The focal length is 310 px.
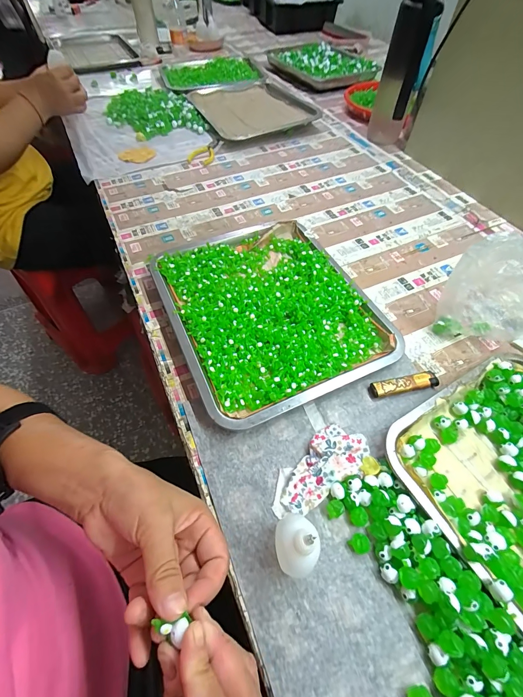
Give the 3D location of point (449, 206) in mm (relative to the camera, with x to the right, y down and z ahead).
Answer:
(356, -270, 586)

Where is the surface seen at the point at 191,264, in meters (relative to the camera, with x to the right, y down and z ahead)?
(-0.106, -0.127, 0.467)

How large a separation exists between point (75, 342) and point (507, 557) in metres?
1.270

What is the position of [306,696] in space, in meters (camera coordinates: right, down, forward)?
(0.033, 0.257, 0.228)

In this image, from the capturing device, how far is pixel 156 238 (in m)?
0.540

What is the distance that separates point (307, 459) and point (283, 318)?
0.183m

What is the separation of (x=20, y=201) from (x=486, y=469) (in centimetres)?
106.8

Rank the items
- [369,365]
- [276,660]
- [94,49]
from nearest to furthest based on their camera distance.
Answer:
[276,660]
[369,365]
[94,49]

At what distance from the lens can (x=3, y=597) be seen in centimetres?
19.2

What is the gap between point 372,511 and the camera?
292mm

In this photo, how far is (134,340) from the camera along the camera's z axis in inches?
46.36

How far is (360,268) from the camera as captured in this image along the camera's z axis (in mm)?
494

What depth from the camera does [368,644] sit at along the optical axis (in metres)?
0.245

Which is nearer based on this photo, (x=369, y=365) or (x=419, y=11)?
(x=369, y=365)

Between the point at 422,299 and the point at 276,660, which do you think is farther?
the point at 422,299

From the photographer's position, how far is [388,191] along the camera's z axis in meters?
0.621

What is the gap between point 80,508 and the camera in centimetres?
23.7

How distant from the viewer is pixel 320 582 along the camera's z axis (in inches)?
10.52

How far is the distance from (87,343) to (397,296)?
1092 millimetres

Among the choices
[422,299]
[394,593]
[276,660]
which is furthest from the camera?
[422,299]

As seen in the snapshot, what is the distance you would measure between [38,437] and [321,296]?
35.1 cm

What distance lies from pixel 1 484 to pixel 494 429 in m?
0.487

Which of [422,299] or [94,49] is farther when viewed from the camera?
[94,49]
